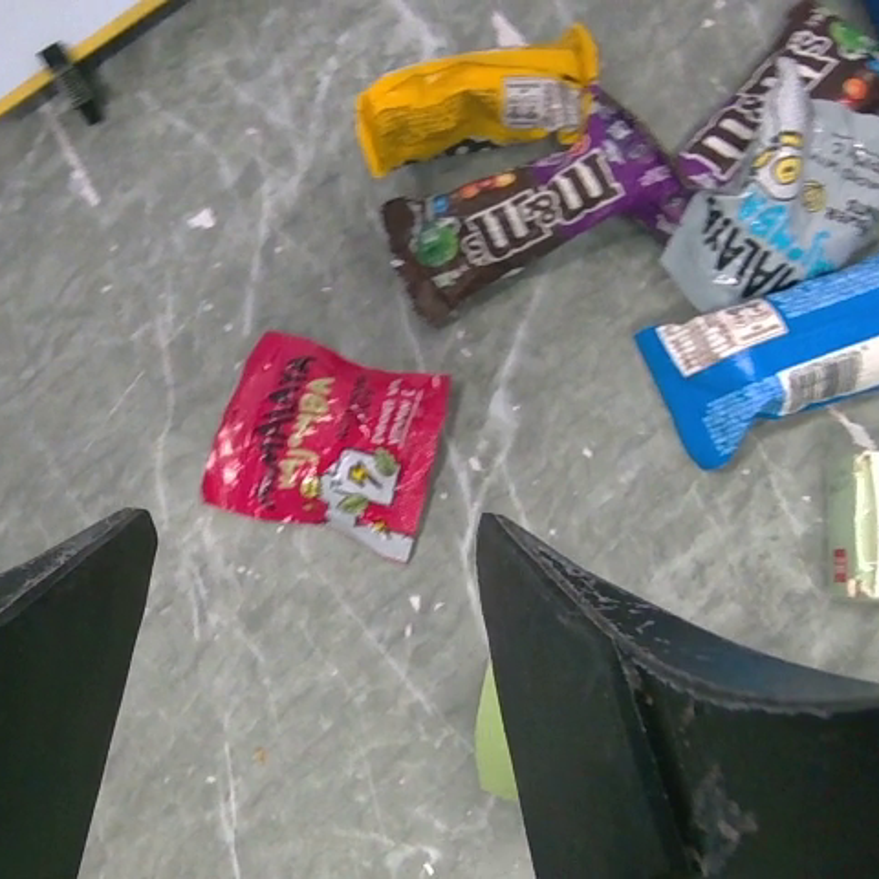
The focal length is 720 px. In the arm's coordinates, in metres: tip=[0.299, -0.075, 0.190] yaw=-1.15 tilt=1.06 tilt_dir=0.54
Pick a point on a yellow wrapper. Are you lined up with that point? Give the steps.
Yellow wrapper: pixel (499, 96)
Where the gripper would land if it went straight down: (434, 555)
Offset right in the image ≈ 0.035 m
Offset up in the image ≈ 0.197 m
Image right, in the arm's axes = (cos(yaw), sin(yaw)) = (cos(-1.15), sin(-1.15)) = (0.408, -0.913)
Image up, in the arm's axes = (-sin(yaw), cos(yaw)) = (0.913, 0.408)
Move = offset right * image right + offset up * image up = 0.035 * (0.408, -0.913) + 0.197 * (0.913, 0.408) = (0.194, 0.048) m
Goal = tip + move = (0.299, -0.075) + (0.194, 0.048) = (0.493, -0.027) m
Length of the move = sqrt(0.194^2 + 0.048^2) = 0.200 m
Lined up (within 0.02 m)? 0.200 >= 0.02, so no
